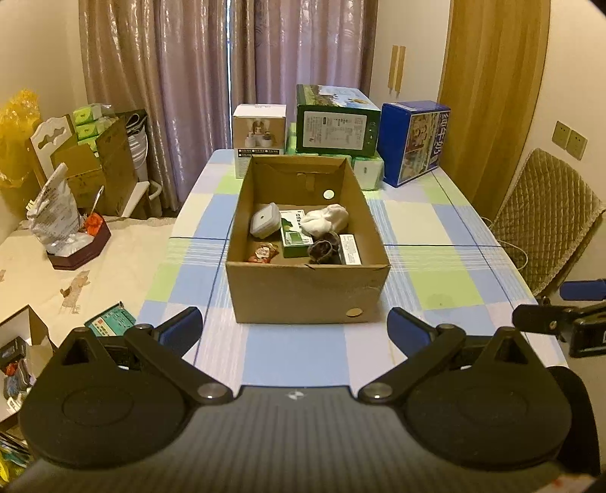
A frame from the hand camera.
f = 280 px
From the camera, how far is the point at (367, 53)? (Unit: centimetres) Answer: about 133.6 centimetres
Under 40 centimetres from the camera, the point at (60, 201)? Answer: no
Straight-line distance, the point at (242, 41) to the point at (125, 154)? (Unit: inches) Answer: about 34.2 inches
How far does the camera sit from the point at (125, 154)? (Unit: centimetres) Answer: about 121.2 centimetres
